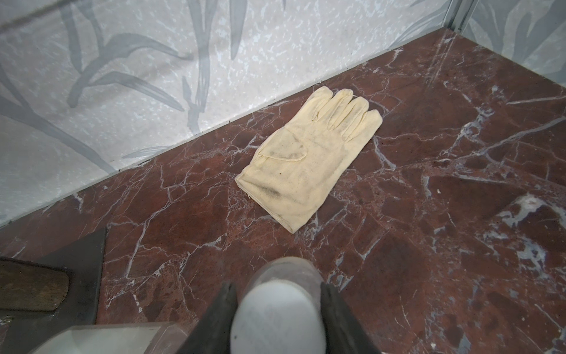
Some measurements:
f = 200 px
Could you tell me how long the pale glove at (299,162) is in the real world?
0.243 m.
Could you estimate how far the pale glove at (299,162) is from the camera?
0.316 m.
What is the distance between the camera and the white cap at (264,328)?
0.080 m.
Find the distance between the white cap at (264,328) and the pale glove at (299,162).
0.253 m.
